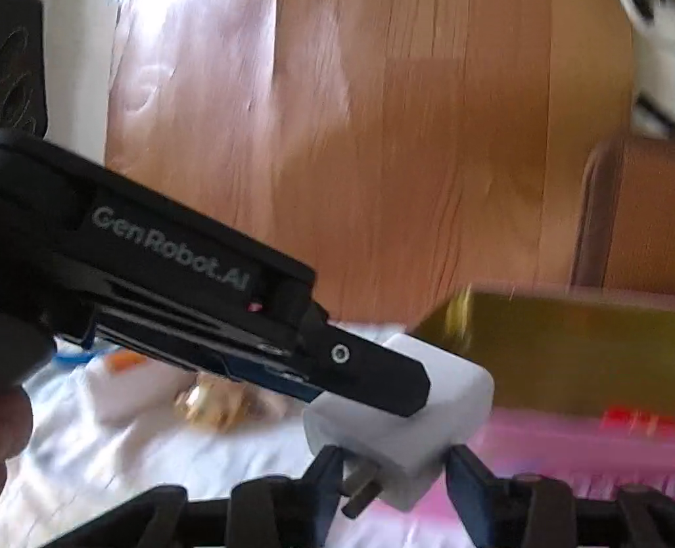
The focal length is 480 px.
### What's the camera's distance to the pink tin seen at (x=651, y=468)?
Looks like 18 cm.

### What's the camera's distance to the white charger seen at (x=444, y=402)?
Looks like 13 cm.

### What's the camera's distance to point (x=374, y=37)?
Looks like 52 cm.

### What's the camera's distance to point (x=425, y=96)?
Looks like 51 cm.

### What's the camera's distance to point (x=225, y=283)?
Looks like 10 cm.

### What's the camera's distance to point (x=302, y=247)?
Looks like 61 cm.

